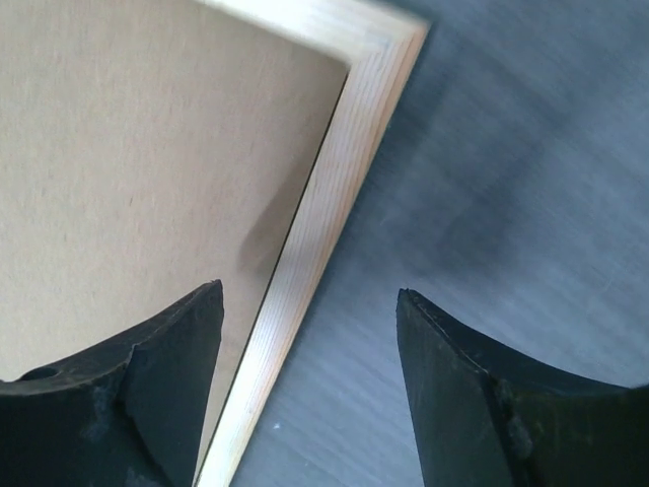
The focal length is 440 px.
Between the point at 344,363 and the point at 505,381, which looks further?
the point at 344,363

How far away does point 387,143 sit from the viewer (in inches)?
5.60

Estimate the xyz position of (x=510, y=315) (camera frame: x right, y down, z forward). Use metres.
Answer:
(0.067, 0.026, 0.158)

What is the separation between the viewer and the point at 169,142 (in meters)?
0.159

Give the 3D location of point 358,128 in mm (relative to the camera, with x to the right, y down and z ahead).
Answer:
(11, -37, 142)

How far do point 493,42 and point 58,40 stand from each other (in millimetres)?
145

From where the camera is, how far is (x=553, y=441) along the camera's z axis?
55 millimetres

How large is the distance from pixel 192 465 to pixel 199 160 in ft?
0.330

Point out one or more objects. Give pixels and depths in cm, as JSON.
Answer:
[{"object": "backing", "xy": [85, 152], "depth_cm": 16.9}, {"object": "rail", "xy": [334, 194], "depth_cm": 15.4}]

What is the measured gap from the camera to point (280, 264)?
17.1 centimetres

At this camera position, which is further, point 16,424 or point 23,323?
point 23,323

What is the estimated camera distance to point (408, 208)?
0.150m

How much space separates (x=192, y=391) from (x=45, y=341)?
0.153 meters

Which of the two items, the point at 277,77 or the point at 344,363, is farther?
the point at 344,363

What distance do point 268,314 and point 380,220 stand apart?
0.063 m

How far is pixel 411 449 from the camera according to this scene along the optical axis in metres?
0.199

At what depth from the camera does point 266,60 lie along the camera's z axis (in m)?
0.139

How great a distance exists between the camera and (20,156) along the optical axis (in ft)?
0.579
